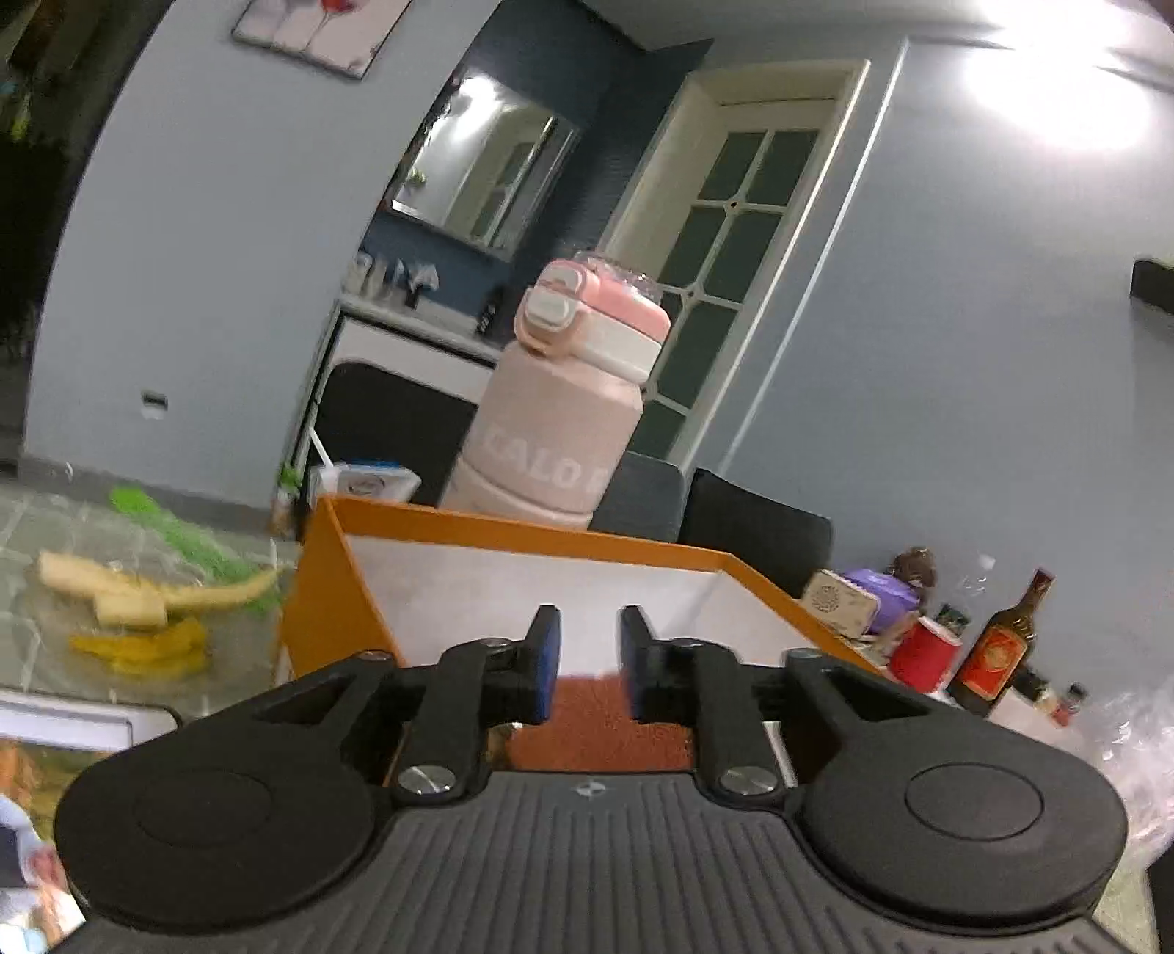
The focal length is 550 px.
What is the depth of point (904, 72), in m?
1.01
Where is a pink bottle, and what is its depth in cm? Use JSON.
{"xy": [560, 409], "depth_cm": 25.1}
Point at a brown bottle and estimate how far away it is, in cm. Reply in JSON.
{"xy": [988, 671], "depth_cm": 63.8}
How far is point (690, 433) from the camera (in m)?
1.39
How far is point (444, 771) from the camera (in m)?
0.06
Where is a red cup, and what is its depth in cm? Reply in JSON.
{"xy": [927, 650], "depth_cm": 63.4}
